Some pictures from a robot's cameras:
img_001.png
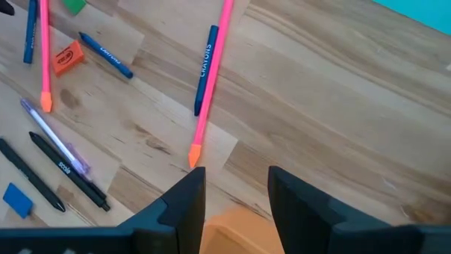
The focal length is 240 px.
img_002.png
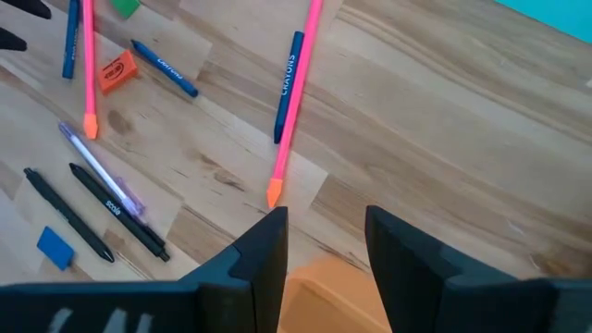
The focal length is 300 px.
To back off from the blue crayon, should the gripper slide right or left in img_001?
Right
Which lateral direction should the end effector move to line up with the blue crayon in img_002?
Left
